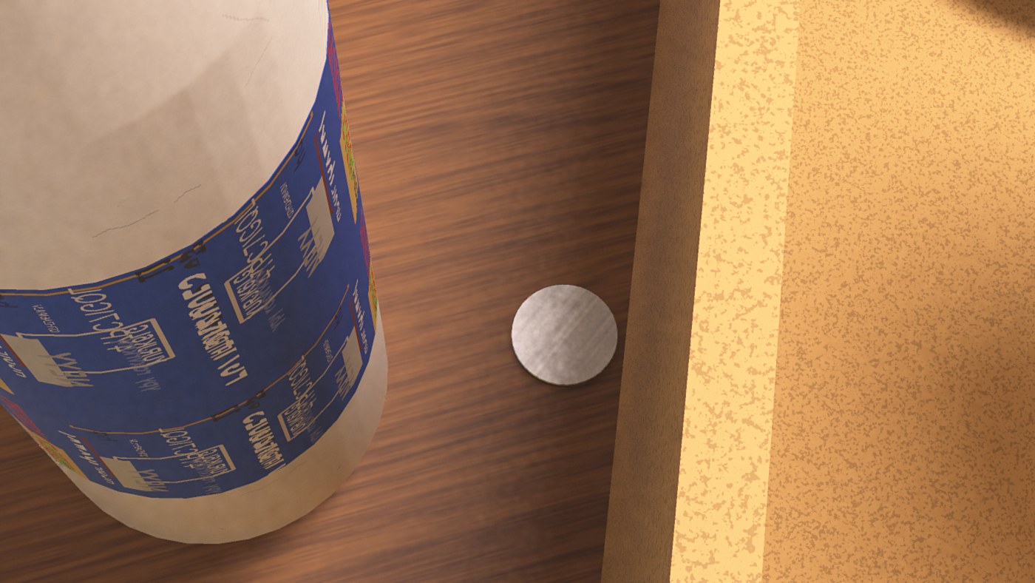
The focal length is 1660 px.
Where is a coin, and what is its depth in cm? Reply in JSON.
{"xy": [564, 335], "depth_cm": 37.1}
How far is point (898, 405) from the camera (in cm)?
36.5
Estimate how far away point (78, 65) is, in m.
0.176
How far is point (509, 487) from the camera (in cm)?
36.0
